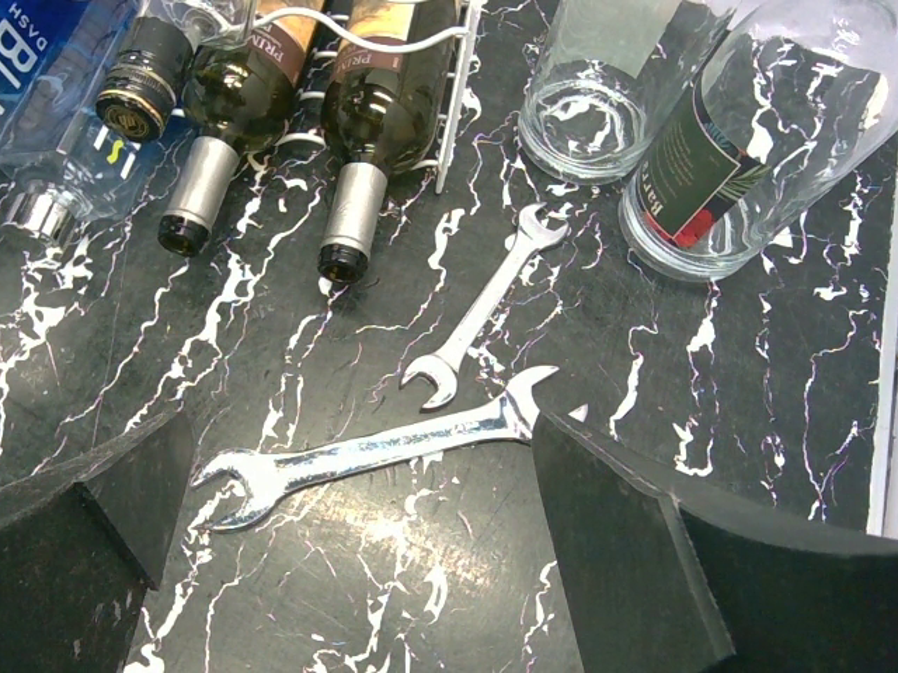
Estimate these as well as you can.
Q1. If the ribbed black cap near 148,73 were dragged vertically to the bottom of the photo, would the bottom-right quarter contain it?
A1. no

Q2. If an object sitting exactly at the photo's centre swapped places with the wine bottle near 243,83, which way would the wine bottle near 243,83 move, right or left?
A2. right

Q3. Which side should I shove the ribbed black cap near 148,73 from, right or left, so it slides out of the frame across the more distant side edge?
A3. left

